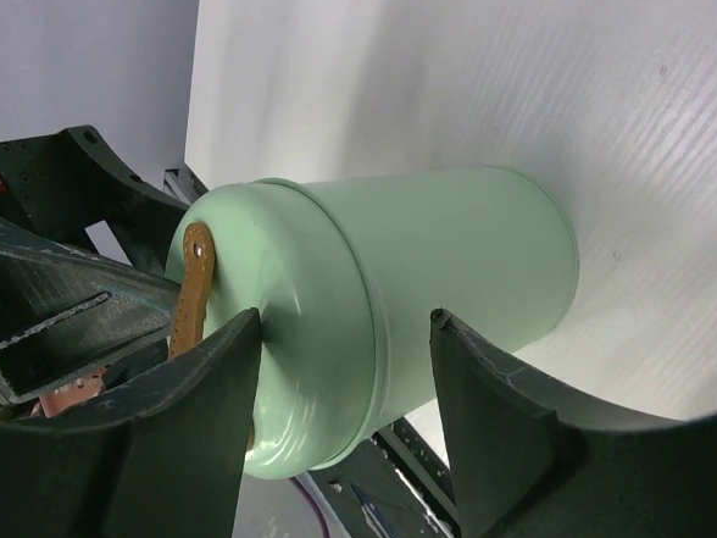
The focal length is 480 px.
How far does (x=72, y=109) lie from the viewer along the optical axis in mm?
514

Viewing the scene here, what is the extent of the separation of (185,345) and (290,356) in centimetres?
4.2

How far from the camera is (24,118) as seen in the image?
0.492 m

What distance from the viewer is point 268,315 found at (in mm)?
148

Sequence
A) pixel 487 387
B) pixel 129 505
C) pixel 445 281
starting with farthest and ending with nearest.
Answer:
pixel 445 281
pixel 487 387
pixel 129 505

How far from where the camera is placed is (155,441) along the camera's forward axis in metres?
0.066

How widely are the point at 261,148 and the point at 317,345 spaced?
333 millimetres

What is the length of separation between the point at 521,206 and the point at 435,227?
6.0 cm

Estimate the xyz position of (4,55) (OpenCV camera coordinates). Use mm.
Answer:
(-344, -207, 449)

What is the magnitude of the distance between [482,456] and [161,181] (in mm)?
636

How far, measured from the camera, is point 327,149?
363mm

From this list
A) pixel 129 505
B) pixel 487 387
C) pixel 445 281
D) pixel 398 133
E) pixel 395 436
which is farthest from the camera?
pixel 395 436

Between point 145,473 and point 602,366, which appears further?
point 602,366

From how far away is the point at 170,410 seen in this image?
0.072 meters

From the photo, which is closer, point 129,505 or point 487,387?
point 129,505

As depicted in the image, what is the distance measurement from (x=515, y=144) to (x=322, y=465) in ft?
0.602

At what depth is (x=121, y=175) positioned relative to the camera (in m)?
0.240

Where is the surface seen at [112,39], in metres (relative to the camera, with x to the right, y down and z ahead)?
(-0.262, -0.245, 0.495)

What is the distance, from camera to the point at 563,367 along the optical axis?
252 mm

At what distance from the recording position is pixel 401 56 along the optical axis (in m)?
0.293

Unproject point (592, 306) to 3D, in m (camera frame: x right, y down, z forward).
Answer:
(0.115, 0.018, 0.234)

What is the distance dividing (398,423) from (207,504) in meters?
0.314

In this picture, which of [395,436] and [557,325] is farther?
[395,436]
